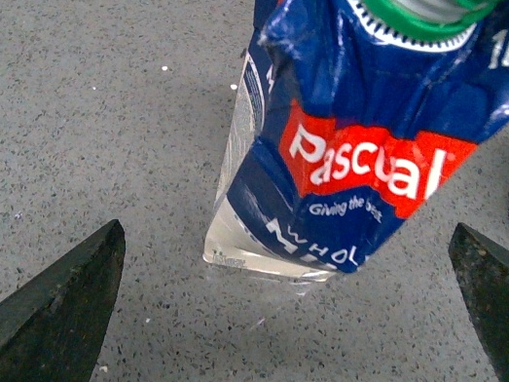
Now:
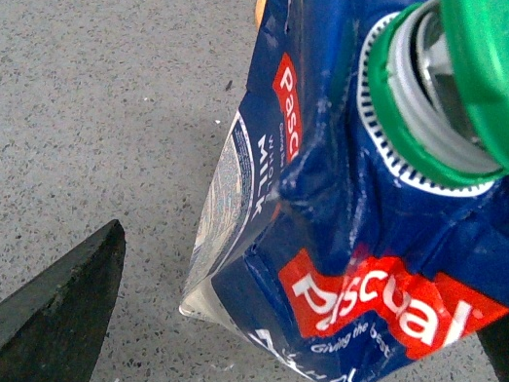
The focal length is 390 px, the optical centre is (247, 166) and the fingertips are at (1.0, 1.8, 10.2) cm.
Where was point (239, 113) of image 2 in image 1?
[248, 55]
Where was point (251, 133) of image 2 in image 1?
[260, 69]
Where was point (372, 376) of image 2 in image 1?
[369, 247]
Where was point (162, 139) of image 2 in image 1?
[181, 105]
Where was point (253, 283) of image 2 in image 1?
[260, 170]
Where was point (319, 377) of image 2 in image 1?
[322, 252]
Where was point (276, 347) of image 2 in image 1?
[283, 231]
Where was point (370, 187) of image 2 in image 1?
[350, 46]
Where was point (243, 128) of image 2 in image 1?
[253, 67]
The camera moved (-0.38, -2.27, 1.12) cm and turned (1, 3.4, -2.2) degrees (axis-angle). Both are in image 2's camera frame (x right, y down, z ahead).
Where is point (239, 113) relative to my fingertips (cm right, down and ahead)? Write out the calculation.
Match in image 1: (248, 55)
Lens distortion: small
Corrected for the turn = (248, 55) rotated by (-1, -3.4, 2.2) degrees = (229, 62)
Parallax in y = 62 - 113 = -51 px
Pixels from centre = 62 - 166 = -104 px
Depth = (focal length * move down - pixels from centre * move ahead) / parallax = (390 * (-2.27) - (-104) * 1.12) / (-51) = (-885.3 - (-116.48)) / (-51) = -768.82 / (-51) = 15.1 cm
Right of the camera = (x - centre x) * depth / focal length = (239 - 247) * 15.1 / 390 = -0.3 cm
Down from the camera = (y - centre y) * depth / focal length = (113 - 166) * 15.1 / 390 = -2.1 cm
Offset = (right, down, depth) - fingertips = (-0.3, -2.1, 15.1) - (1.0, 1.8, 10.2) = (-1.3, -3.9, 4.9) cm
Between the fingers? no
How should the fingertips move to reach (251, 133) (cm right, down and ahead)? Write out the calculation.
Match in image 1: (260, 69)
Lens distortion: small
Corrected for the turn = (260, 69) rotated by (-1, -3.4, 2.2) degrees = (240, 76)
Parallax in y = 76 - 133 = -57 px
Pixels from centre = 76 - 166 = -90 px
Depth = (focal length * move down - pixels from centre * move ahead) / parallax = (390 * (-2.27) - (-90) * 1.12) / (-57) = (-885.3 - (-100.8)) / (-57) = -784.5 / (-57) = 13.8 cm
Right of the camera = (x - centre x) * depth / focal length = (251 - 247) * 13.8 / 390 = 0.1 cm
Down from the camera = (y - centre y) * depth / focal length = (133 - 166) * 13.8 / 390 = -1.2 cm
Offset = (right, down, depth) - fingertips = (0.1, -1.2, 13.8) - (1.0, 1.8, 10.2) = (-0.9, -3.0, 3.6) cm
Between the fingers? no
